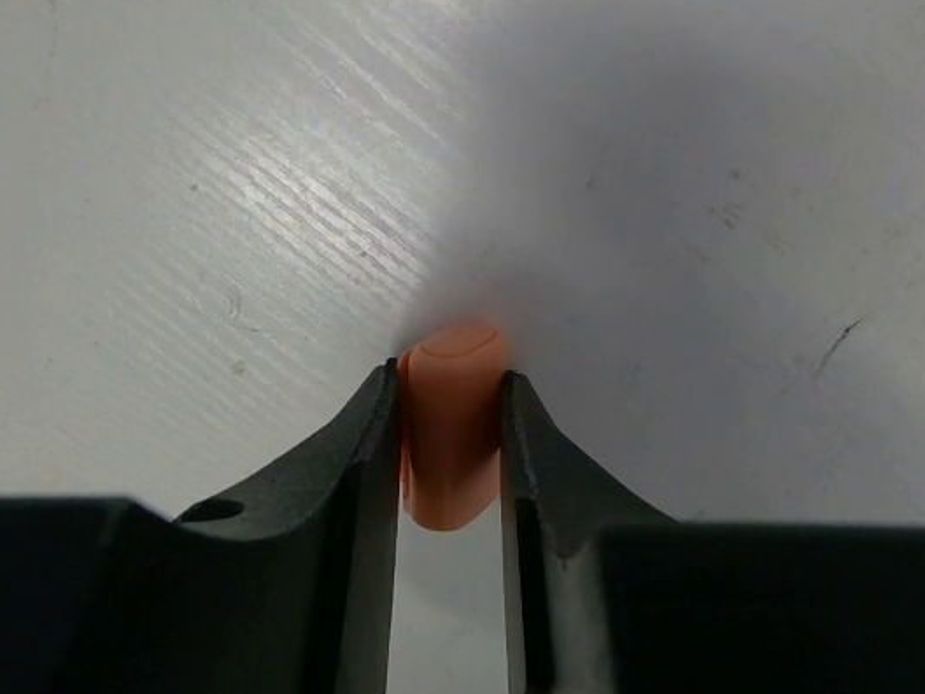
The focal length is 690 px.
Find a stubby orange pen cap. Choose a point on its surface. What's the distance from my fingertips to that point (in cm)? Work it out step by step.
Where the fingertips would meet: pixel (457, 385), depth ≈ 14.9 cm
Stubby orange pen cap: pixel (449, 374), depth ≈ 13.1 cm
Forward = object depth − fingertip depth = 13.1 − 14.9 = -1.8 cm
Right of the fingertips ≈ -0.1 cm
Down from the fingertips ≈ -0.4 cm
Total distance = √(forward² + right² + down²) = √((-1.8)² + (-0.1)² + (-0.4)²) = 1.8 cm
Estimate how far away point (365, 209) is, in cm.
14.2
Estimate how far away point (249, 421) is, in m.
0.163
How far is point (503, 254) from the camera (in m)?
0.143
